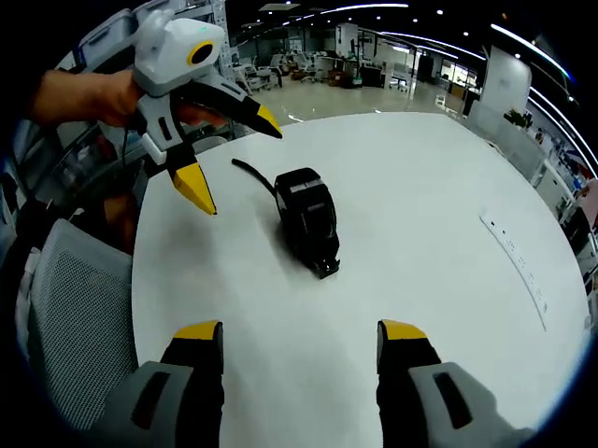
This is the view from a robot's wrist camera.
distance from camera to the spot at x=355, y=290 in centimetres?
20.4 centimetres
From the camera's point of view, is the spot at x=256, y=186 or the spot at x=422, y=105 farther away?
The spot at x=422, y=105
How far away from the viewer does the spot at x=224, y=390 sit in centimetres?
13.8 centimetres
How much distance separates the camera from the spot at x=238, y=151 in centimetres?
39.3 centimetres
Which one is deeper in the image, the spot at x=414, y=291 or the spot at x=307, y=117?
The spot at x=307, y=117
